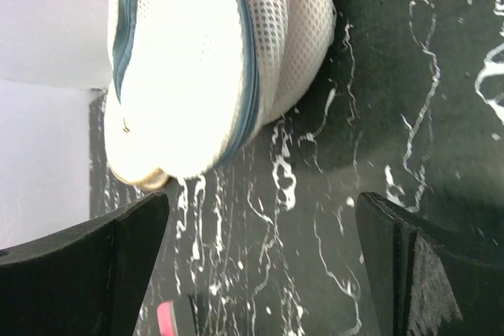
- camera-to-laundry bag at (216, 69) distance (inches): 6.8
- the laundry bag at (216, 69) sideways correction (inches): left: 0.9
